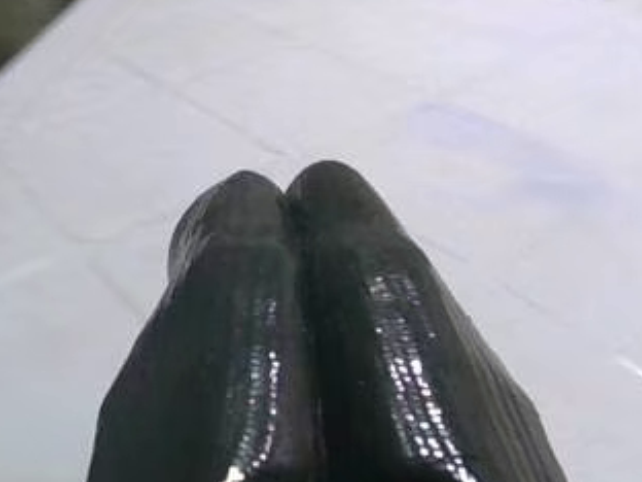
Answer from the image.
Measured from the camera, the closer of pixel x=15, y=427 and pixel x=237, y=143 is pixel x=15, y=427.
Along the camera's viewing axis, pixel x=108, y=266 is 27.0cm out.
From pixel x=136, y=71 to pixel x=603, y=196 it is 24.3cm.
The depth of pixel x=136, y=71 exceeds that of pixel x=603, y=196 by 10.1cm.
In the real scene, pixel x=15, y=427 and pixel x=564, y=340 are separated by 15.5cm, point to point.
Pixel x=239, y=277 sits 6.8cm from the camera.
